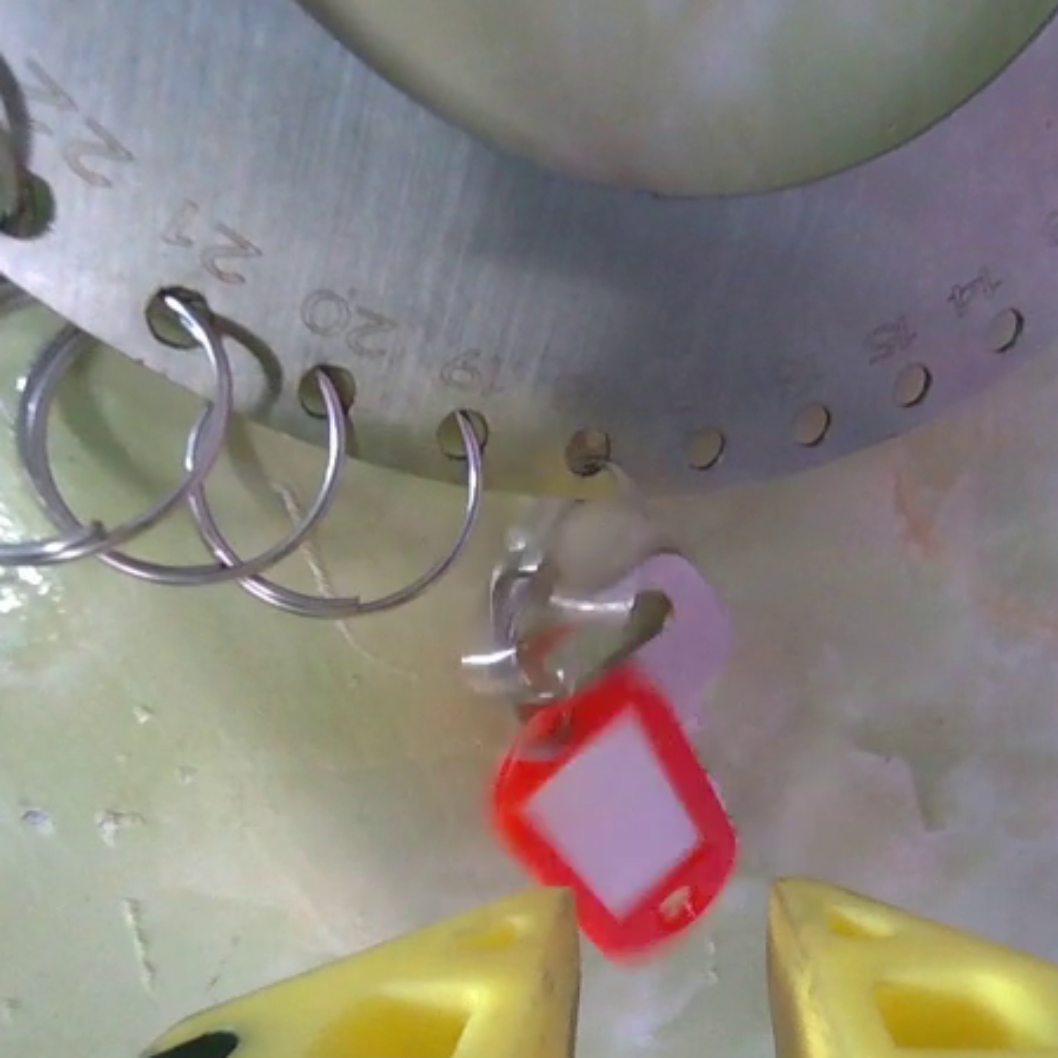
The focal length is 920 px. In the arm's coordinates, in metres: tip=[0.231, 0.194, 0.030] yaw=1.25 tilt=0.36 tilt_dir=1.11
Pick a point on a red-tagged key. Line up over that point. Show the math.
Red-tagged key: pixel (616, 821)
Spot straight below the gripper: (634, 844)
Error right in the image ≈ -0.001 m
Error up in the image ≈ 0.004 m
Image right, in the arm's axes = (cos(yaw), sin(yaw)) = (cos(1.25), sin(1.25)) = (0.315, 0.949)
Image up, in the arm's axes = (-sin(yaw), cos(yaw)) = (-0.949, 0.315)
Move = error right × image right + error up × image up = -0.001 × (0.315, 0.949) + 0.004 × (-0.949, 0.315) = (-0.004, 0.000) m
New position = tip + move = (0.231, 0.194) + (-0.004, 0.000) = (0.227, 0.194) m
Length of the move = √((-0.004)² + 0.000²) = 0.004 m
Lined up already (within 0.02 m)? 0.004 < 0.02, so yes
